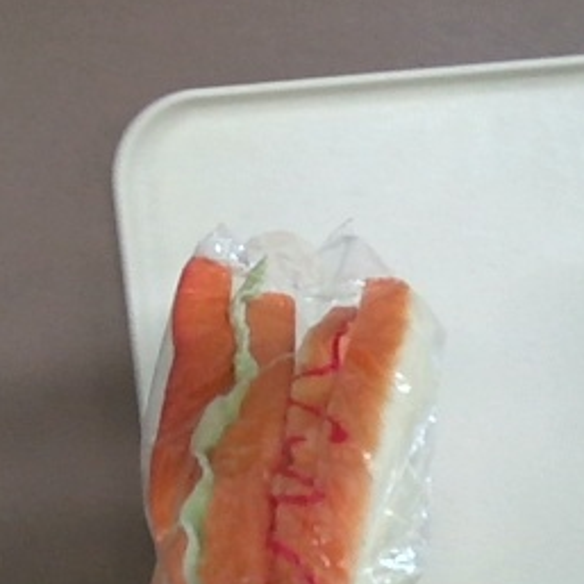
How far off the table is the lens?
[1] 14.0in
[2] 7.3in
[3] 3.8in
[1] 14.0in
